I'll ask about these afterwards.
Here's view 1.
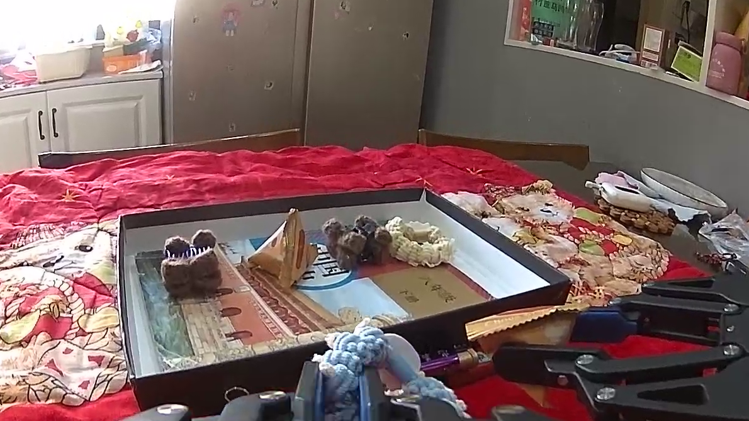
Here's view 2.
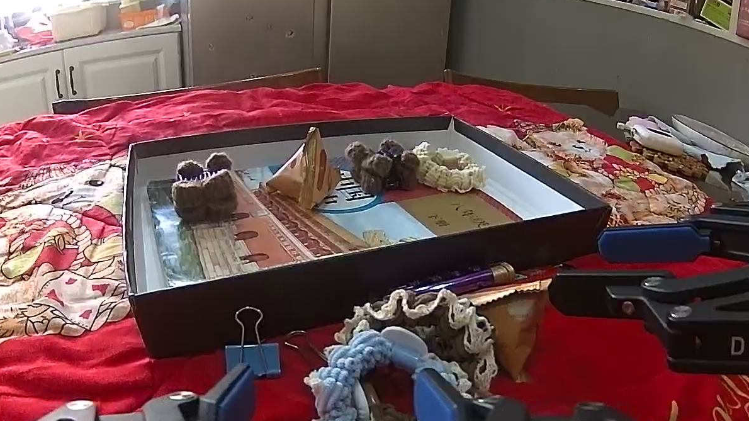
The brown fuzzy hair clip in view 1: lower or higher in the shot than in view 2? lower
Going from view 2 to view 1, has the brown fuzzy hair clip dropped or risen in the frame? dropped
